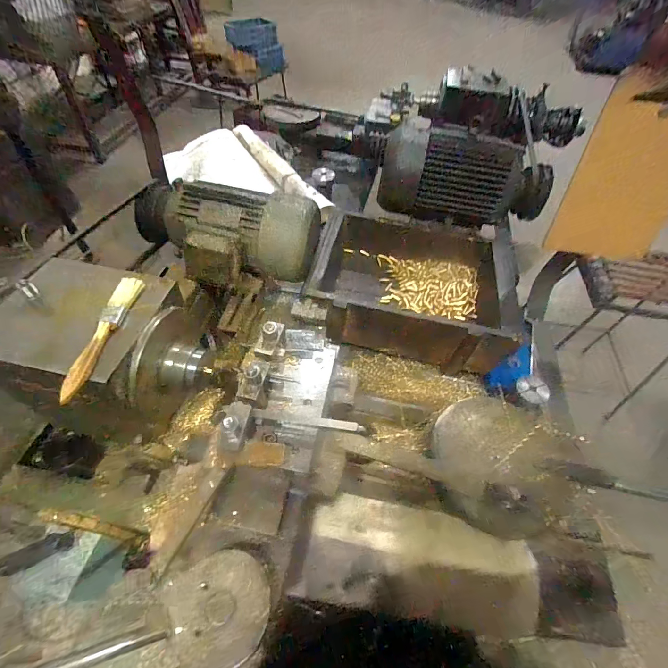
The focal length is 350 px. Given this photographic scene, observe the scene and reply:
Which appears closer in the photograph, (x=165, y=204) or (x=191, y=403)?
(x=191, y=403)

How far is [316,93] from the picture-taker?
1.949m

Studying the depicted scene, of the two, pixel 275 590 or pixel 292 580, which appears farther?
pixel 292 580

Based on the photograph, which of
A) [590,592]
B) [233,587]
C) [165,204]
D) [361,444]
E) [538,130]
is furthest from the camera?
[538,130]

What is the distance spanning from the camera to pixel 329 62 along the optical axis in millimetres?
1825

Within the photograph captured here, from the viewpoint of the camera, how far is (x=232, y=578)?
365 millimetres

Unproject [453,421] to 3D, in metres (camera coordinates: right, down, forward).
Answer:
(0.173, 0.127, 0.506)

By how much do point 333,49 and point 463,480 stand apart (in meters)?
2.124

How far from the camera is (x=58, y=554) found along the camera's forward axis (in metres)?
0.541

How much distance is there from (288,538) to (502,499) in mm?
276

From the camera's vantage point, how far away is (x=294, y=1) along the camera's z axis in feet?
5.752

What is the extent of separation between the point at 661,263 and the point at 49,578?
67.65 inches

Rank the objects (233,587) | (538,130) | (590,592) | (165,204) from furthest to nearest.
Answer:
(538,130), (165,204), (590,592), (233,587)

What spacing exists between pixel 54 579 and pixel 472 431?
659 millimetres

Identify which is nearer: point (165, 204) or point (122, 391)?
point (122, 391)

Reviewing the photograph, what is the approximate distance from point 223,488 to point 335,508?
182 millimetres

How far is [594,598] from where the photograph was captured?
1.702ft

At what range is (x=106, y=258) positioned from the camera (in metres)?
1.704

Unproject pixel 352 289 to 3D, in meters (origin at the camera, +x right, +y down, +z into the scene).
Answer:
(0.042, -0.103, 0.808)

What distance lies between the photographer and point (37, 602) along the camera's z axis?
50.5 centimetres

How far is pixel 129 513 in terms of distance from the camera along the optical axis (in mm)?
556

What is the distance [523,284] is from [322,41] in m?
1.758

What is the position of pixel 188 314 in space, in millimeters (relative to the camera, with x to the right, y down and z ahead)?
(-290, -38, 696)
